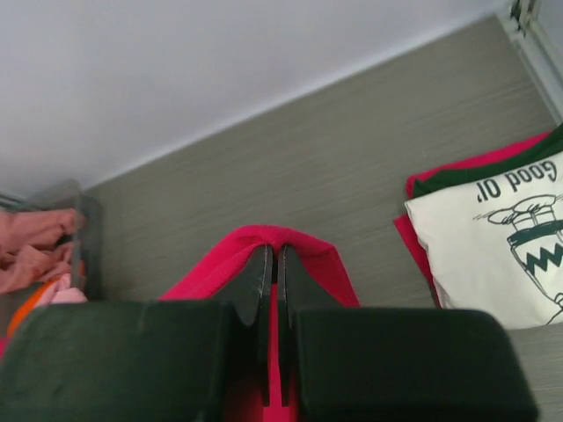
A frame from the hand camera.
Seen from the camera, the spot at pixel (303, 270) lies at a depth of 0.109 m.
The distance from the camera to the grey table at (308, 149) is 0.638 m.
Looking at the spot at pixel (158, 155) and the spot at pixel (34, 120), what sits nearer the lens is the spot at pixel (34, 120).
The distance of the spot at pixel (34, 120) from the spot at pixel (94, 204) is about 0.235 m.
The distance from the camera to the spot at pixel (360, 229) is 0.553 m.
